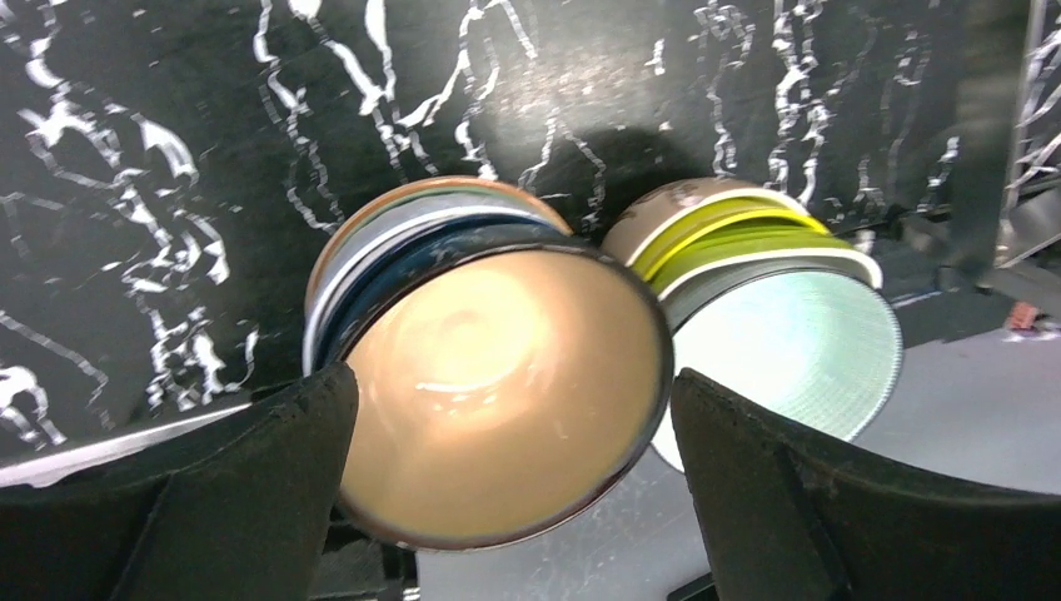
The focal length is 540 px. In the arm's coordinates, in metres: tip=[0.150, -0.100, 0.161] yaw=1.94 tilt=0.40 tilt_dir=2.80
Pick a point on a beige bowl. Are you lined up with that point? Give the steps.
Beige bowl: at (672, 200)
Going straight down, the gripper lands at: (435, 185)
Offset right in the image ≈ 0.101 m
Offset up in the image ≈ 0.002 m
Image right, in the arm's axes = (cos(yaw), sin(yaw)) = (cos(1.94), sin(1.94)) = (-0.361, 0.933)
Image up, in the arm's axes = (-sin(yaw), cos(yaw)) = (-0.933, -0.361)
Move = offset right × image right + offset up × image up = 0.101 × (-0.361, 0.933) + 0.002 × (-0.933, -0.361) = (-0.038, 0.094) m
Target = tip + move = (0.150, -0.100) + (-0.038, 0.094) = (0.112, -0.006) m
Length of the move = √((-0.038)² + 0.094²) = 0.101 m
Lined up (within 0.02 m)? 0.101 ≥ 0.02, so no
